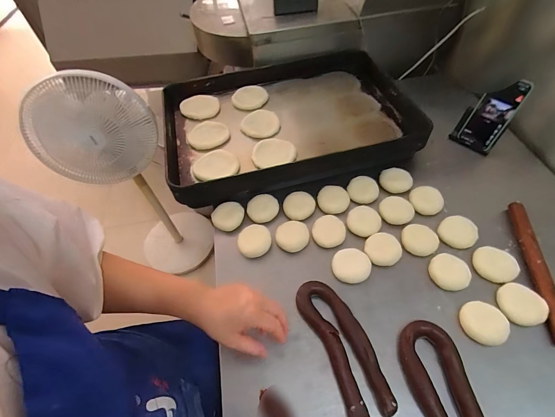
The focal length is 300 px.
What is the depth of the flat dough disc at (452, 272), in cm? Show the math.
Endpoints: (428, 272), (471, 272)
True span ≈ 7.7 cm
Apparent span = 471 - 428 = 43 px
Distance = focal length * true span / apparent span = 300 * 7.7 / 43 = 53.7 cm
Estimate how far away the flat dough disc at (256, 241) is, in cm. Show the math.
Endpoints: (237, 241), (271, 241)
True span ≈ 7.0 cm
Apparent span = 271 - 237 = 34 px
Distance = focal length * true span / apparent span = 300 * 7.0 / 34 = 61.8 cm
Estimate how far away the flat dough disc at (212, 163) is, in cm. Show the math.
Endpoints: (191, 170), (238, 160)
True span ≈ 11.2 cm
Apparent span = sqrt((238 - 191)^2 + (170 - 160)^2) = 48 px
Distance = focal length * true span / apparent span = 300 * 11.2 / 48 = 70.0 cm
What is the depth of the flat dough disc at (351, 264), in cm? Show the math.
Endpoints: (331, 266), (371, 266)
True span ≈ 7.6 cm
Apparent span = 371 - 331 = 40 px
Distance = focal length * true span / apparent span = 300 * 7.6 / 40 = 57.0 cm
